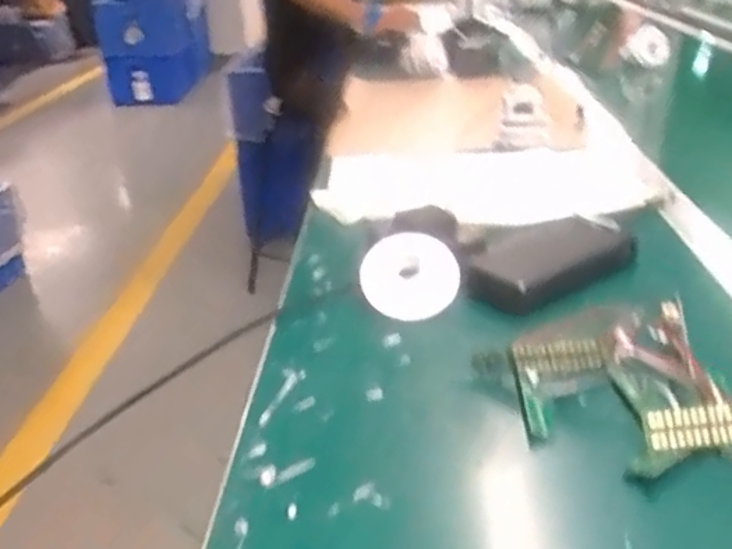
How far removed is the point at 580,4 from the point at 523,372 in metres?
1.472

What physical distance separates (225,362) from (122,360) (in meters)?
0.753

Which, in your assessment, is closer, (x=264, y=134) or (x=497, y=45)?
(x=497, y=45)

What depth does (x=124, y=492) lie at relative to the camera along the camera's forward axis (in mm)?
1642

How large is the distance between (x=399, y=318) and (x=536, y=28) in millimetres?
1388

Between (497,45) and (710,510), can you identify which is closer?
(710,510)

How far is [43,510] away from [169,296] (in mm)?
779

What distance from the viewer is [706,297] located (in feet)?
1.890

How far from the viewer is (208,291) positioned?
2.262 m

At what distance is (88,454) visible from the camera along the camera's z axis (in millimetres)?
1691

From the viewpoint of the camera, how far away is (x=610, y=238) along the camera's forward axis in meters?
0.636

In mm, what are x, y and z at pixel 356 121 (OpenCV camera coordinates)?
(-16, -252, 1300)

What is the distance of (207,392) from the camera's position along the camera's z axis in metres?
1.639

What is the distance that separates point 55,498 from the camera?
5.443 ft

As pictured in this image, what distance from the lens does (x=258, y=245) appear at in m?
2.225

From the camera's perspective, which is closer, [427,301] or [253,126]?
[427,301]

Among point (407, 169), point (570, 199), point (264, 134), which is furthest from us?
point (264, 134)

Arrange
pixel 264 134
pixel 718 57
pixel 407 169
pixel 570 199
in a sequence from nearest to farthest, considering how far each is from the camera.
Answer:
pixel 570 199 < pixel 407 169 < pixel 718 57 < pixel 264 134

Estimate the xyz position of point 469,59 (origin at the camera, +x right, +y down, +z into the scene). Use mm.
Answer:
(188, -392, 1423)

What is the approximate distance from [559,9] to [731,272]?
1338 mm

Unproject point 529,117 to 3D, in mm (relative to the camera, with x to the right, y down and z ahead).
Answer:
(186, -179, 890)

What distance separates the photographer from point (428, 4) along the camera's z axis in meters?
1.718

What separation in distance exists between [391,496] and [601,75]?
116.0 cm
